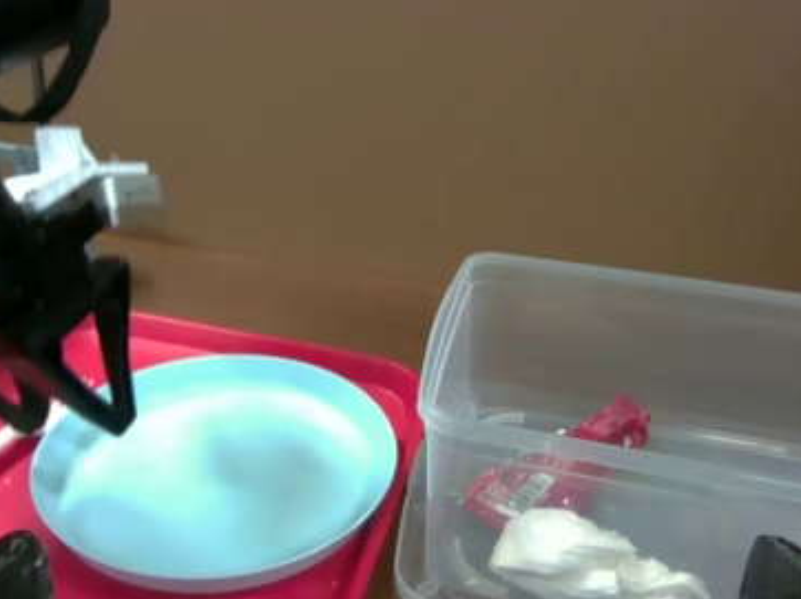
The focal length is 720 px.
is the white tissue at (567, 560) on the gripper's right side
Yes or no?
Yes.
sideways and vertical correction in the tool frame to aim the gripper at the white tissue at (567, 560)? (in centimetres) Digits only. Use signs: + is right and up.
[7.0, -14.7]
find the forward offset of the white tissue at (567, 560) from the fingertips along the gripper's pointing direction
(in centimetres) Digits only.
15.3
